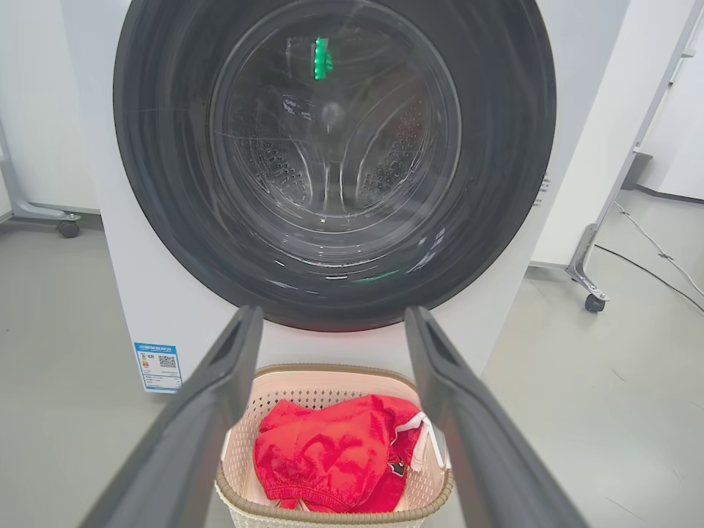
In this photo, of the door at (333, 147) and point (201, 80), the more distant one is the door at (333, 147).
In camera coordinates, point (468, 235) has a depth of 44.1 cm.
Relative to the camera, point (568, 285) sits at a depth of 127.1 cm.
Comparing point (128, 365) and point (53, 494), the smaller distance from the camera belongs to point (53, 494).
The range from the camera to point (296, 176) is 47.0 cm.
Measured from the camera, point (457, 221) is 44.1 cm away.
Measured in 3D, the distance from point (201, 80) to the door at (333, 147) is 16.5 cm.
